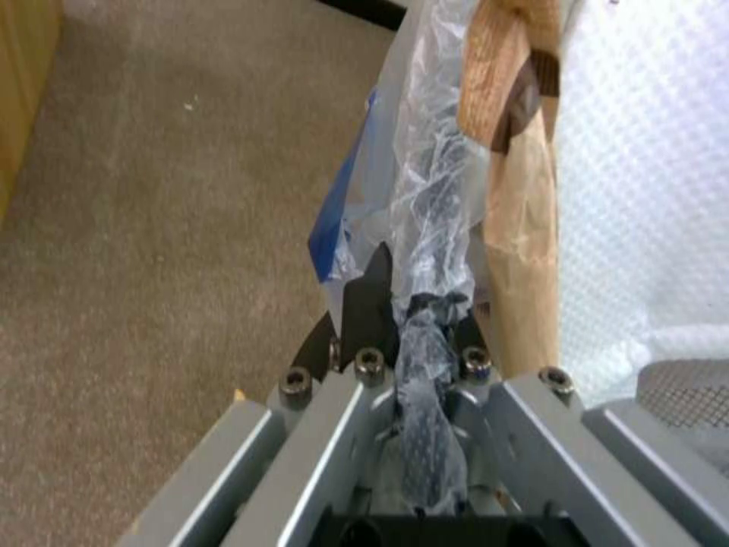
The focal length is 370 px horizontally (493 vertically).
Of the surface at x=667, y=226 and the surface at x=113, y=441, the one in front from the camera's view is the surface at x=667, y=226.
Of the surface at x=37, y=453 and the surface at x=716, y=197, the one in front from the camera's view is the surface at x=716, y=197.
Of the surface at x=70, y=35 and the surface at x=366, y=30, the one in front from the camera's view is the surface at x=70, y=35.
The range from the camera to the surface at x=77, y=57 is 51.0 cm.
